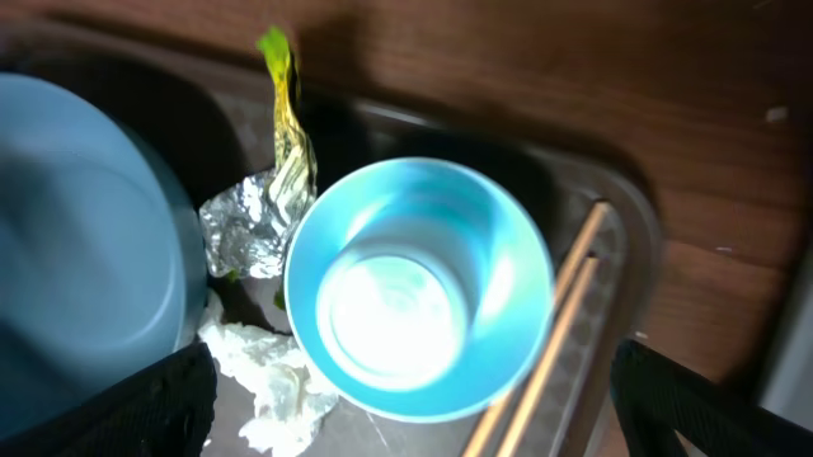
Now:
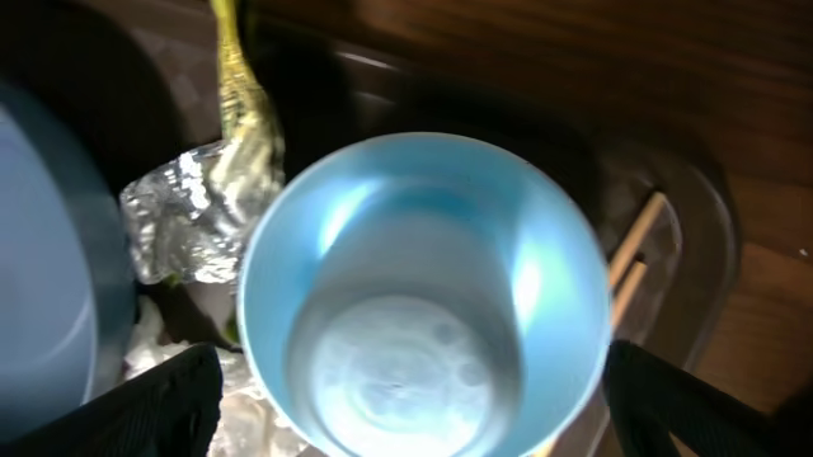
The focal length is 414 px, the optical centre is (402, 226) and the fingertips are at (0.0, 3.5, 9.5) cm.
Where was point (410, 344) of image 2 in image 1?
[397, 284]
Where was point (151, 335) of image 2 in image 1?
[217, 315]
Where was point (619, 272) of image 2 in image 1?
[573, 265]
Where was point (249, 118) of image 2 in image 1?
[294, 150]
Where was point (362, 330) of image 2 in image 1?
[368, 278]
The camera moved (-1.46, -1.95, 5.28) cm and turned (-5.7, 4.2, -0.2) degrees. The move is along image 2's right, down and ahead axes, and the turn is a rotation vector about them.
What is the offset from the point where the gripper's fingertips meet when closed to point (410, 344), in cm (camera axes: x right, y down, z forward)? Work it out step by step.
Same point in image 1: (397, 284)
Lens distortion: small
Corrected for the turn = (397, 284) rotated by (5.7, -4.2, 0.2) degrees = (367, 242)
Parallax in y = 242 − 344 = -102 px
Pixels from centre = 242 − 226 = 16 px
Depth = (focal length × move down − pixels from centre × move ahead) ÷ parallax = (414 × (-1.95) − 16 × 5.28) ÷ (-102) = (-807.3 − 84.48) ÷ (-102) = -891.78 ÷ (-102) = 8.7 cm
Right of the camera = (x − centre x) × depth ÷ focal length = (410 − 402) × 8.7 ÷ 414 = 0.2 cm
Down from the camera = (y − centre y) × depth ÷ focal length = (344 − 226) × 8.7 ÷ 414 = 2.5 cm
From the fingertips = (right, down, depth) − fingertips = (0.2, 2.5, 8.7) − (0.0, 3.5, 9.5) = (0.2, -1.0, -0.8) cm
Between the fingers? maybe
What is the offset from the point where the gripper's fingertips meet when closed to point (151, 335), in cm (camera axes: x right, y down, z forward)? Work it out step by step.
Same point in image 1: (217, 315)
Lens distortion: small
Corrected for the turn = (217, 315) rotated by (5.7, -4.2, 0.2) degrees = (182, 274)
Parallax in y = 274 − 335 = -61 px
Pixels from centre = 274 − 226 = 48 px
Depth = (focal length × move down − pixels from centre × move ahead) ÷ parallax = (414 × (-1.95) − 48 × 5.28) ÷ (-61) = (-807.3 − 253.44) ÷ (-61) = -1060.74 ÷ (-61) = 17.4 cm
Right of the camera ≈ -10.7 cm
Down from the camera ≈ 4.6 cm
From the fingertips = (right, down, depth) − fingertips = (-10.7, 4.6, 17.4) − (0.0, 3.5, 9.5) = (-10.7, 1.1, 7.9) cm
Between the fingers? no
